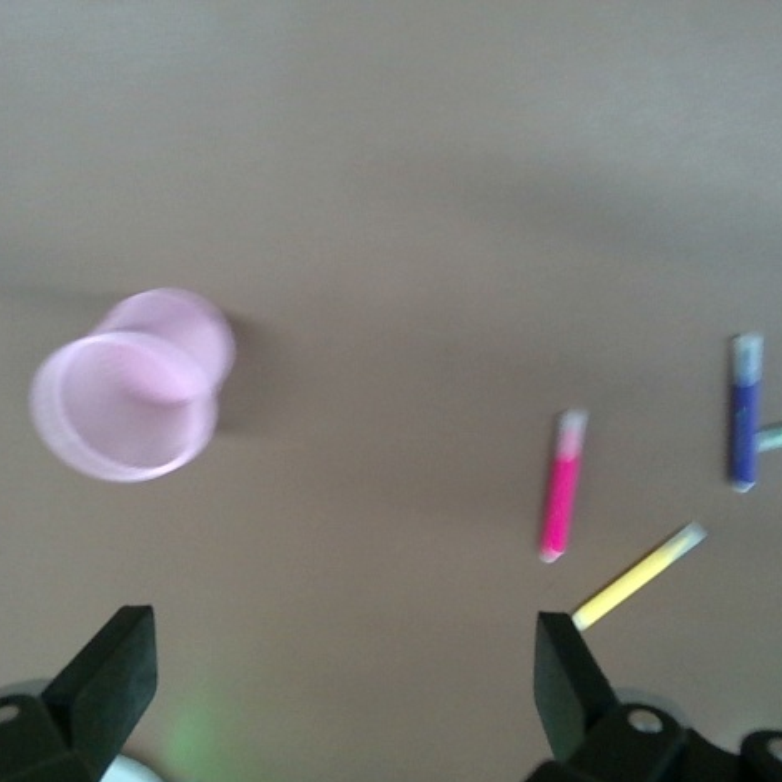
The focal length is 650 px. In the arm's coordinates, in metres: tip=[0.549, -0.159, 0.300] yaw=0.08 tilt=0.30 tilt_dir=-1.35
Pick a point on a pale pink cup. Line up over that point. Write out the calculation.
Pale pink cup: pixel (125, 406)
Going straight down, the gripper lands at: (350, 331)
Offset right in the image ≈ -0.152 m
Offset up in the image ≈ -0.039 m
Image right, in the arm's axes = (cos(yaw), sin(yaw)) = (cos(0.08), sin(0.08)) = (0.997, 0.080)
Image up, in the arm's axes = (-sin(yaw), cos(yaw)) = (-0.080, 0.997)
Move = offset right × image right + offset up × image up = -0.152 × (0.997, 0.080) + (-0.039) × (-0.080, 0.997) = (-0.148, -0.051) m
New position = tip + move = (0.549, -0.159) + (-0.148, -0.051) = (0.401, -0.210) m
Distance to move = √((-0.148)² + (-0.051)²) = 0.157 m
Lined up before the move (within 0.02 m)? 0.157 ≥ 0.02, so no
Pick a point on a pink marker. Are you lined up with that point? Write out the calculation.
Pink marker: pixel (561, 509)
Going straight down, the gripper lands at: (350, 331)
Offset right in the image ≈ 0.160 m
Offset up in the image ≈ -0.151 m
Image right, in the arm's axes = (cos(yaw), sin(yaw)) = (cos(0.08), sin(0.08)) = (0.997, 0.080)
Image up, in the arm's axes = (-sin(yaw), cos(yaw)) = (-0.080, 0.997)
Move = offset right × image right + offset up × image up = 0.160 × (0.997, 0.080) + (-0.151) × (-0.080, 0.997) = (0.172, -0.138) m
New position = tip + move = (0.549, -0.159) + (0.172, -0.138) = (0.721, -0.297) m
Distance to move = √(0.172² + (-0.138)²) = 0.221 m
Lined up (within 0.02 m)? 0.221 ≥ 0.02, so no
